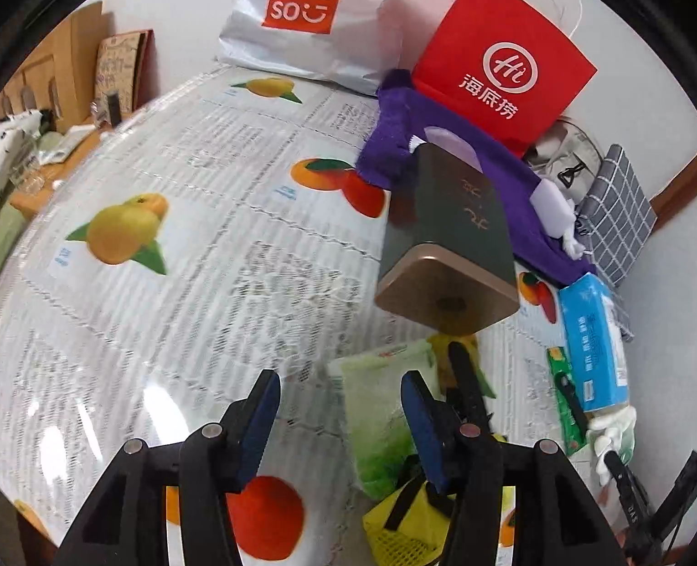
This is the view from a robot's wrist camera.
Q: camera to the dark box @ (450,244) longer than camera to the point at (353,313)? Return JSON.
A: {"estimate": false}
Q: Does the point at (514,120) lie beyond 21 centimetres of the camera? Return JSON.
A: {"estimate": true}
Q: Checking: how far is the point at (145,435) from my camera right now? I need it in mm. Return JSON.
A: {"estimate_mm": 97}
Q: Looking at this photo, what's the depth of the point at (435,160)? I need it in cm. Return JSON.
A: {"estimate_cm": 18.1}
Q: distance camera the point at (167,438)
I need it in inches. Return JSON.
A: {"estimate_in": 4.0}
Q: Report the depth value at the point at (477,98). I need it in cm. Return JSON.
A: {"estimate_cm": 32.1}
